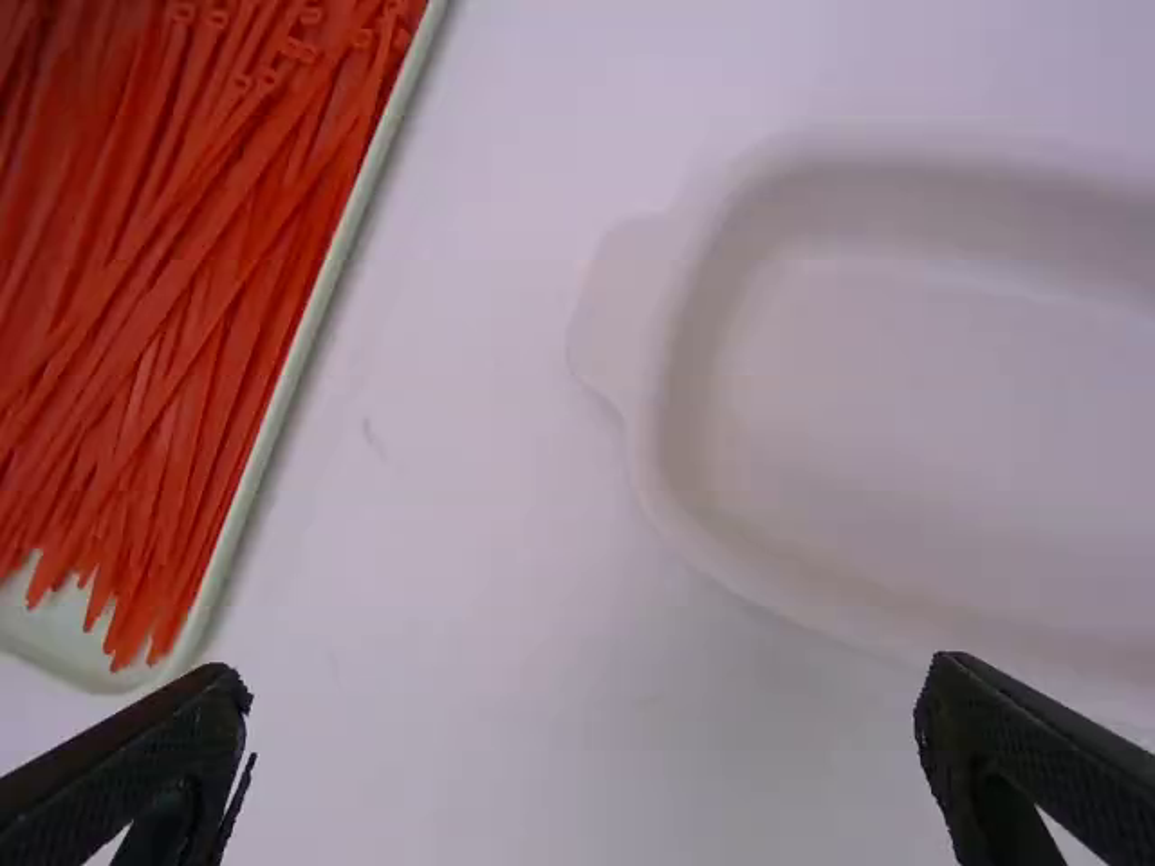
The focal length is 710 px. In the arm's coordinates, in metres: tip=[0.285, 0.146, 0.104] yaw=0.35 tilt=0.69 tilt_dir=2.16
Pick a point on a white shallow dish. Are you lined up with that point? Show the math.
White shallow dish: at (872, 359)
Going straight down, the gripper lands at: (669, 640)
Offset right in the picture ≈ 0.070 m
Offset up in the picture ≈ 0.089 m
Picture right, in the arm's axes = (cos(yaw), sin(yaw)) = (cos(0.35), sin(0.35)) = (0.939, 0.343)
Picture up, in the arm's axes = (-sin(yaw), cos(yaw)) = (-0.343, 0.939)
Move = offset right · picture right + offset up · picture up = 0.070 · (0.939, 0.343) + 0.089 · (-0.343, 0.939) = (0.035, 0.108) m
New position = tip + move = (0.285, 0.146) + (0.035, 0.108) = (0.320, 0.254) m
Length of the move = √(0.035² + 0.108²) = 0.114 m
Lined up (within 0.02 m)? 0.114 ≥ 0.02, so no
